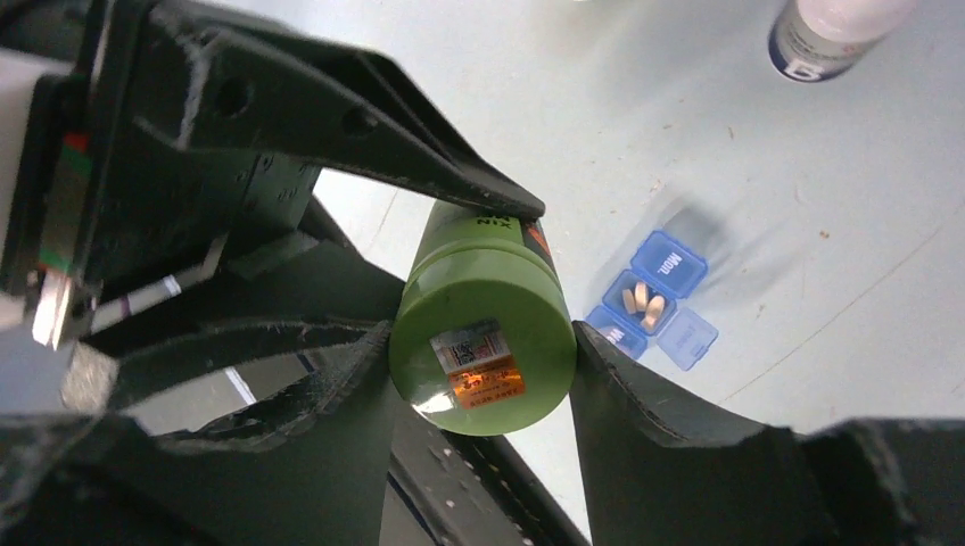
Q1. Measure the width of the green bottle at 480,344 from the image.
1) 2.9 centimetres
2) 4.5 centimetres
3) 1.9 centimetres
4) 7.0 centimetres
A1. 2) 4.5 centimetres

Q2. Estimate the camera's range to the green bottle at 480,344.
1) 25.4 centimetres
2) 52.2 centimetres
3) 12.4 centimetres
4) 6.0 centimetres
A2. 3) 12.4 centimetres

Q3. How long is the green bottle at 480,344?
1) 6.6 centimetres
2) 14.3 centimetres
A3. 1) 6.6 centimetres

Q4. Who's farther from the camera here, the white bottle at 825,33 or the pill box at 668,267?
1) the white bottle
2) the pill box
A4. 2) the pill box

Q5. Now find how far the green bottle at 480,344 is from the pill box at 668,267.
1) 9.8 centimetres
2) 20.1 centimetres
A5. 2) 20.1 centimetres

